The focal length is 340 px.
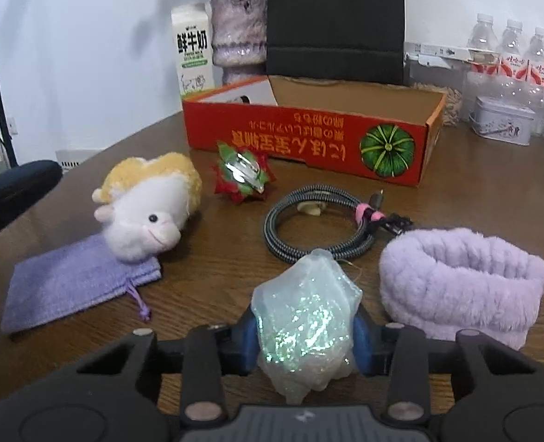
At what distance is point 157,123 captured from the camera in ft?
2.151

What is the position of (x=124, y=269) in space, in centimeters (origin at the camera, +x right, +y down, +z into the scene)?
(-11.3, 3.6, 24.5)

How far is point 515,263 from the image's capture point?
151mm

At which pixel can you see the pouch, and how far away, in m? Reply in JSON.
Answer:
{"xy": [73, 284], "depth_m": 0.238}

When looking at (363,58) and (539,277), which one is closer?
(539,277)

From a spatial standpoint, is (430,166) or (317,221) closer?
(317,221)

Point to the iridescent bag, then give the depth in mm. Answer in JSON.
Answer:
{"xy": [305, 320], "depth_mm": 119}

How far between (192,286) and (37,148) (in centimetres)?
141.7

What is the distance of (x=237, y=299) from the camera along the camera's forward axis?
224 mm

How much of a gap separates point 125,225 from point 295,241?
0.435 feet

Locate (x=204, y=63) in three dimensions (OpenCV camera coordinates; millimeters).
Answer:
(-141, -313, 630)

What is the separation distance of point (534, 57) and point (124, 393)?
0.752 meters

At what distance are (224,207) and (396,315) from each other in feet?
0.663

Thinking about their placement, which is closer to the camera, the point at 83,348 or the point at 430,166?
the point at 83,348

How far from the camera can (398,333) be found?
9.4 cm

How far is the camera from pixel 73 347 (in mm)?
190

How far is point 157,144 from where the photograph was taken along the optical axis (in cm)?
53.1

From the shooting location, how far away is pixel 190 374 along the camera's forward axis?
0.229 feet

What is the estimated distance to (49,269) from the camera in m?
0.256
